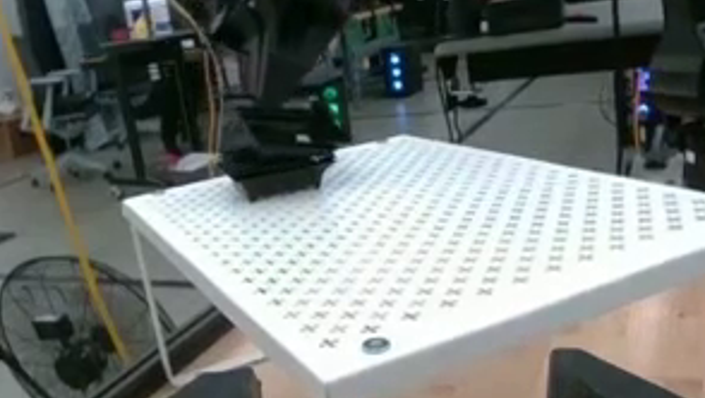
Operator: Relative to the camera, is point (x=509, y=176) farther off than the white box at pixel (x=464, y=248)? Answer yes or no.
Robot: Yes
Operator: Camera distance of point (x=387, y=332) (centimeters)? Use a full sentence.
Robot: Along the camera's viewing axis, point (x=387, y=332) is 25.4 centimeters out.
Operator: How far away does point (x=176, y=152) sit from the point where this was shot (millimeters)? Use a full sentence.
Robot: Point (x=176, y=152) appears at a camera distance of 3866 millimeters.
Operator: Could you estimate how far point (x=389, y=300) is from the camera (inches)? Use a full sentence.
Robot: The range from the camera to point (x=389, y=300) is 11.0 inches.
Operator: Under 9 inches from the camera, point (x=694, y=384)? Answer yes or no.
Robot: No
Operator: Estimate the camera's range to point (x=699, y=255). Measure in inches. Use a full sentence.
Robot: Point (x=699, y=255) has a depth from the camera of 11.4 inches.
